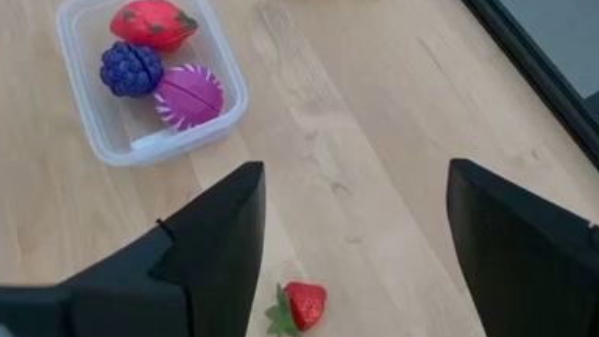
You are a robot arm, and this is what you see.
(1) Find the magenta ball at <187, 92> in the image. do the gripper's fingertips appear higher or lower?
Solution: lower
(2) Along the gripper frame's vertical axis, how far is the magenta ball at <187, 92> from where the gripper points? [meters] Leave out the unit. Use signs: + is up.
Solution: -0.081
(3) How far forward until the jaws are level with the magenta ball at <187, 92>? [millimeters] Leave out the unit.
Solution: 275
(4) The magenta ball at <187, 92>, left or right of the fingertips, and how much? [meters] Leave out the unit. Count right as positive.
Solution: -0.104
